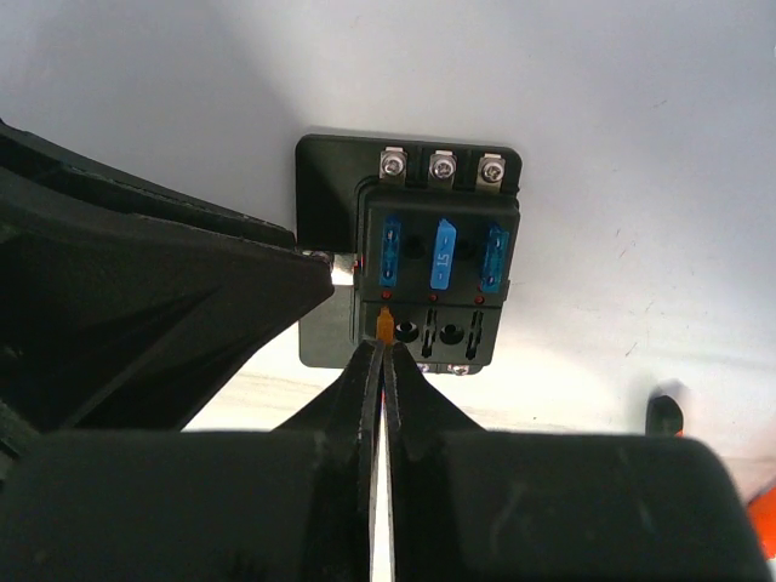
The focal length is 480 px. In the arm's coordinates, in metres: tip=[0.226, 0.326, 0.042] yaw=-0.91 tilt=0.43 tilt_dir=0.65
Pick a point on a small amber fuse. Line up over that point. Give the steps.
Small amber fuse: pixel (383, 320)
Where the gripper would land: (374, 338)
Error right in the image ≈ 0.003 m
Error up in the image ≈ 0.009 m
Image right, in the arm's axes = (cos(yaw), sin(yaw)) = (cos(-0.91), sin(-0.91)) = (0.614, -0.790)
Image up, in the arm's axes = (-sin(yaw), cos(yaw)) = (0.790, 0.614)
Move = error right × image right + error up × image up = 0.003 × (0.614, -0.790) + 0.009 × (0.790, 0.614) = (0.009, 0.003) m
Goal = tip + move = (0.226, 0.326) + (0.009, 0.003) = (0.235, 0.329) m
Distance to move = √(0.009² + 0.003²) = 0.009 m
Already lined up (within 0.02 m)? 0.009 < 0.02, so yes
